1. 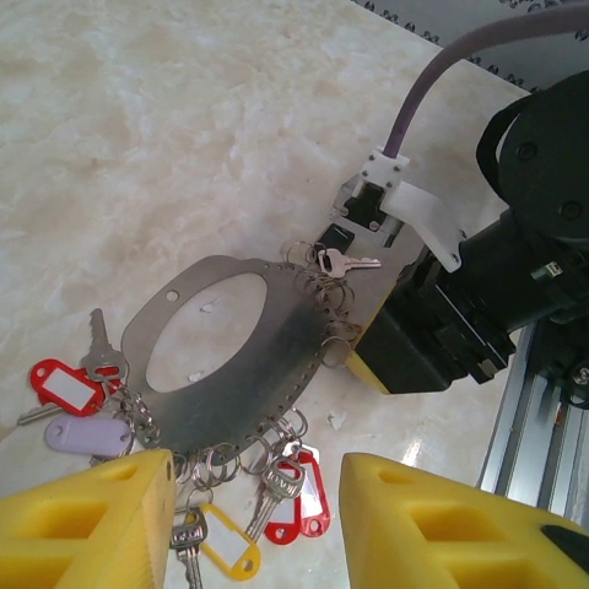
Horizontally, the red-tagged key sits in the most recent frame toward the left.
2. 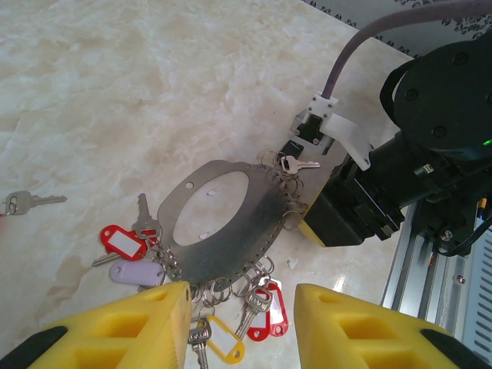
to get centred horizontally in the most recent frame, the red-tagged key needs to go right.
